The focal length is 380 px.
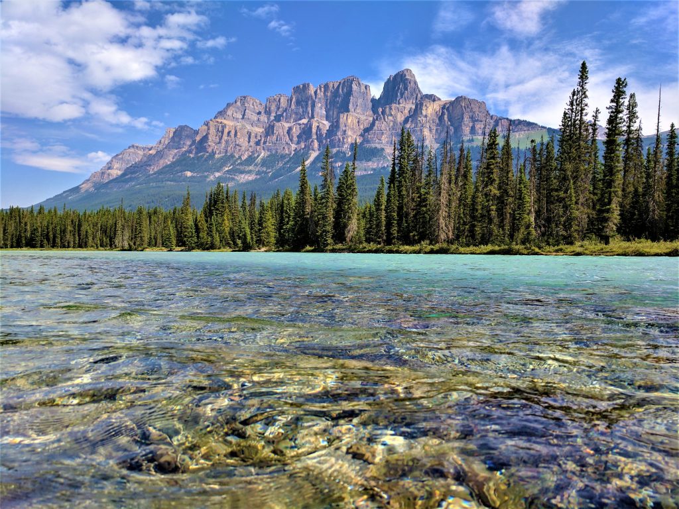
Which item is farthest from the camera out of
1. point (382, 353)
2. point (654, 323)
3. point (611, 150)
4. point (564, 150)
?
point (564, 150)

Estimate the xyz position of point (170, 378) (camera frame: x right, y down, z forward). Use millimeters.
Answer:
(-2123, 1564, 4789)

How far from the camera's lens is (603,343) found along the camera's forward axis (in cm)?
653

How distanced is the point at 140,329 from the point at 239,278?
13.5m

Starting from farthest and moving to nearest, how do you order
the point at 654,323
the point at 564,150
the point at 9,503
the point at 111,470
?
1. the point at 564,150
2. the point at 654,323
3. the point at 111,470
4. the point at 9,503

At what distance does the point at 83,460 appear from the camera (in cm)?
294

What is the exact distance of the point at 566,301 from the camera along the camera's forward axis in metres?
11.6

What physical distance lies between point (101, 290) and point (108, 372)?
11.7m

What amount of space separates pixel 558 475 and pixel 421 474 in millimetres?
989

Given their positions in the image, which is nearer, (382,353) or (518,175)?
(382,353)

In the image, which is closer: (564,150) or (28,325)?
(28,325)

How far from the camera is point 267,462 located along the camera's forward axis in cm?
302

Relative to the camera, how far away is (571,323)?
824 cm

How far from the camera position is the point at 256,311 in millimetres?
10156

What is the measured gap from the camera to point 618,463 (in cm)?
293

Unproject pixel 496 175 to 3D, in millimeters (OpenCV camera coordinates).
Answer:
(27790, -13983, 67188)

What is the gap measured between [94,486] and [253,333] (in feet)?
16.0

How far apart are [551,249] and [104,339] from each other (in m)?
54.5

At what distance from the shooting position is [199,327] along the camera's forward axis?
814 centimetres

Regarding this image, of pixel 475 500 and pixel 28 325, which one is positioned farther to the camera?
pixel 28 325

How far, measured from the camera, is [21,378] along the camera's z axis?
488 centimetres

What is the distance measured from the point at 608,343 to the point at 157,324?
29.0ft

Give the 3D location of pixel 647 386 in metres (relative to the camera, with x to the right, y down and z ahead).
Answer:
(3.66, 1.56, 4.52)
